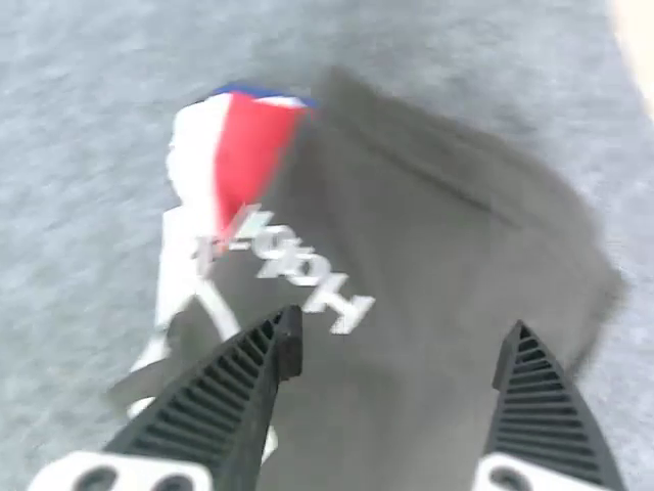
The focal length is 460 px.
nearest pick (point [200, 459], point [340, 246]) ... point [200, 459]
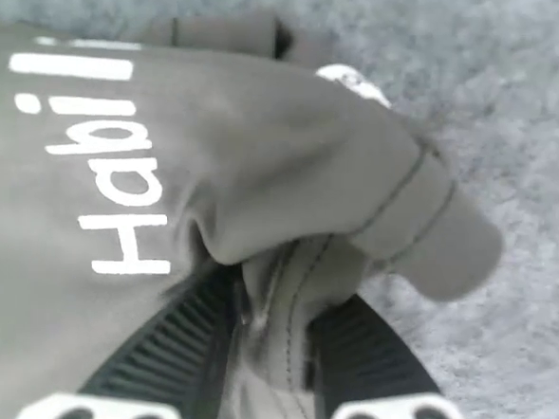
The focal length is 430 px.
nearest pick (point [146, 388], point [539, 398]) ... point [146, 388]
